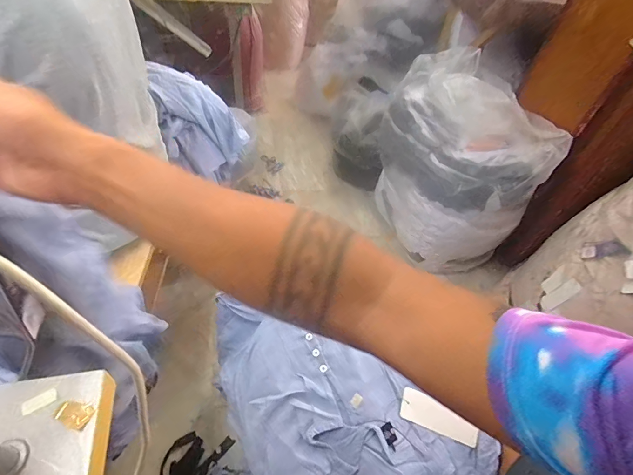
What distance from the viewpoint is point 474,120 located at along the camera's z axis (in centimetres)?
111.9

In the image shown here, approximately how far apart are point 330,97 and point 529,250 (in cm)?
135.8

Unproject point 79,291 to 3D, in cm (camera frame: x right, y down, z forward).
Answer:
(-26.2, 6.0, 39.8)

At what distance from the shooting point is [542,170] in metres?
1.084

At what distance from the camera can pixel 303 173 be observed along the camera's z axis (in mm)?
1713

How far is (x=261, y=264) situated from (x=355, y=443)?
357 millimetres

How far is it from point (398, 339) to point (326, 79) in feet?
6.487

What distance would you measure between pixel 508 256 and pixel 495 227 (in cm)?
17.2

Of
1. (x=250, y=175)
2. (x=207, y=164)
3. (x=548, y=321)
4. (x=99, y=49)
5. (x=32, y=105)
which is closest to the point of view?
(x=548, y=321)

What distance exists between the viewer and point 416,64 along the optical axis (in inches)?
49.22

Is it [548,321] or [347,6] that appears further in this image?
[347,6]

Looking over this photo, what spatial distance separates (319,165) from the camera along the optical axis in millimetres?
1929

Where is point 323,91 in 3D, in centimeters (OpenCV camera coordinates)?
(4.1, -82.2, 202.4)

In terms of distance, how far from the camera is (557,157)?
1.049 m

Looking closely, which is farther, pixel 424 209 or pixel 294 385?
pixel 424 209

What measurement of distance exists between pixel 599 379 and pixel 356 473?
400 millimetres

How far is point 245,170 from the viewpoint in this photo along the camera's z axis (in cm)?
144.1

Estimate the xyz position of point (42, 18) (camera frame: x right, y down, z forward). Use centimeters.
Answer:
(-36.0, -28.7, 47.3)

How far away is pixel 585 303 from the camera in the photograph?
972mm

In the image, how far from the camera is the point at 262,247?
257 mm

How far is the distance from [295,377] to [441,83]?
1.068 metres

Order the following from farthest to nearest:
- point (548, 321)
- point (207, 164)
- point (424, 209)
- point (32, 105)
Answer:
1. point (424, 209)
2. point (207, 164)
3. point (32, 105)
4. point (548, 321)

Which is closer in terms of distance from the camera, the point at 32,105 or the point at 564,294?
the point at 32,105
